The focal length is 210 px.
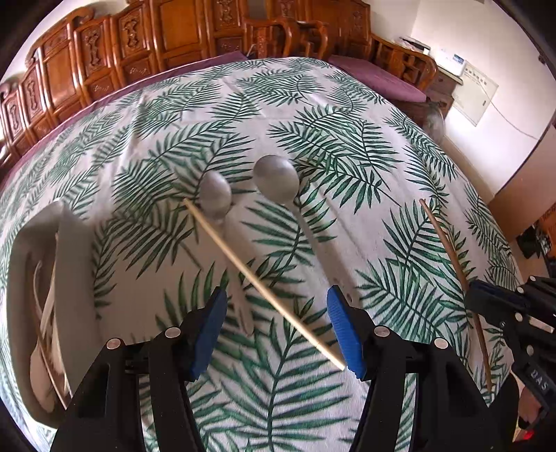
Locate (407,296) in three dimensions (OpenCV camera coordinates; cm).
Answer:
(11.3, 5.2, 15.7)

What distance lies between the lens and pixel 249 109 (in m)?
0.274

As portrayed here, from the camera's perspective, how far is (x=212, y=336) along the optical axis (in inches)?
3.53

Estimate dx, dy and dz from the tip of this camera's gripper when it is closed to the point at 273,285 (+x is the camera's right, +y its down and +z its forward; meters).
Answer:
(-0.003, 0.002, 0.027)

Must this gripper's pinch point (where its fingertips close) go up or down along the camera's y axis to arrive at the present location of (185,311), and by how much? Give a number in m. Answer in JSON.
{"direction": "down", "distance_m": 0.021}

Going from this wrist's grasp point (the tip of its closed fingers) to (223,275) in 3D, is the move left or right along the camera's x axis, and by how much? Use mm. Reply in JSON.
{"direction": "left", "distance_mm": 41}

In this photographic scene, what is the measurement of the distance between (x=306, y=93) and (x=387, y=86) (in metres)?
0.671

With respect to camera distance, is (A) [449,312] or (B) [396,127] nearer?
(A) [449,312]

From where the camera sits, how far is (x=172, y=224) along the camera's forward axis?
178 millimetres

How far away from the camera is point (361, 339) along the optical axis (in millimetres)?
74

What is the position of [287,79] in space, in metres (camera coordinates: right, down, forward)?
(0.020, -0.322, 0.352)

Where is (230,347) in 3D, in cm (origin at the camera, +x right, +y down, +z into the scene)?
(-3.3, 7.8, 13.4)

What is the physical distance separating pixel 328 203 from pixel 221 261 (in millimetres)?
111

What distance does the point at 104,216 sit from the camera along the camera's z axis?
178 mm

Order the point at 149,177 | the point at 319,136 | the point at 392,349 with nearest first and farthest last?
the point at 392,349, the point at 149,177, the point at 319,136

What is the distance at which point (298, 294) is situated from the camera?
0.511 feet

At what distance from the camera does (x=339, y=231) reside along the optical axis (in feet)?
0.603

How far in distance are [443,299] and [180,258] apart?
0.802 feet

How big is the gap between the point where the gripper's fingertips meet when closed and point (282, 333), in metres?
0.036

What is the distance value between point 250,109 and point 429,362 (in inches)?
13.25

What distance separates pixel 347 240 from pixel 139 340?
0.194 m

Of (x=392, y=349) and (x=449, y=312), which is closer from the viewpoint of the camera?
(x=392, y=349)

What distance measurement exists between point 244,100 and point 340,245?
274 mm

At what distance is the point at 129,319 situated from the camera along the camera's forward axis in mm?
134

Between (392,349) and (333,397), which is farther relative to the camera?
(333,397)

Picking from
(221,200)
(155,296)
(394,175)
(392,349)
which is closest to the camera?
(392,349)

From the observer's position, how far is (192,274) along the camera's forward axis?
157 mm
